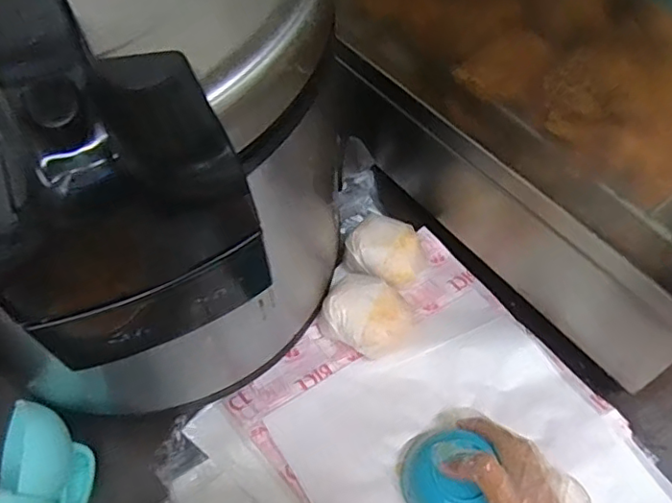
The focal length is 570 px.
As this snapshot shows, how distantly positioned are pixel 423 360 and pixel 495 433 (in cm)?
10.5

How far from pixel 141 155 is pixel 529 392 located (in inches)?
16.48

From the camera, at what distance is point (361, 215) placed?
2.163ft

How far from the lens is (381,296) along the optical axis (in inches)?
20.88

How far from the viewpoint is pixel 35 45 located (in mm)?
216

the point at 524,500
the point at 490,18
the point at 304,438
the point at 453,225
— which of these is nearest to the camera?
the point at 524,500

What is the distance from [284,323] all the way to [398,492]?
0.586 feet

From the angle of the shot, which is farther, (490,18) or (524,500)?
(490,18)

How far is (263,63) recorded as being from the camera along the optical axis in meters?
0.298

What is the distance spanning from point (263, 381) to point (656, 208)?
1.192ft

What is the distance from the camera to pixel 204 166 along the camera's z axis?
247mm

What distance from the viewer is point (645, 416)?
51.9 cm

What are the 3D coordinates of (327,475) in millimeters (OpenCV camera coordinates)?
(-7, 191, 487)

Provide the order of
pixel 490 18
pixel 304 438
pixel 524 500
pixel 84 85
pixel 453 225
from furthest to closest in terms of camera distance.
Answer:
pixel 453 225 > pixel 304 438 > pixel 490 18 > pixel 524 500 > pixel 84 85

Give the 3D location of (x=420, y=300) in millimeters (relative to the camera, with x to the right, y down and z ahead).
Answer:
(87, 51, 589)

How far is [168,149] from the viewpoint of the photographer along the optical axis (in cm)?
24.3

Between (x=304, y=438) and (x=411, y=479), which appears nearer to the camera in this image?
(x=411, y=479)

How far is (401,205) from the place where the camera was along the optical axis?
64.1 centimetres

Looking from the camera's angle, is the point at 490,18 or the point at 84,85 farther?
the point at 490,18

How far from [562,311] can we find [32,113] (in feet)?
1.549

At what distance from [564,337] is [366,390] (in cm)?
19.5

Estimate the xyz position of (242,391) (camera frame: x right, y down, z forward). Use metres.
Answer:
(-0.089, 0.134, 0.546)

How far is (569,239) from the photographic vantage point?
0.446 meters
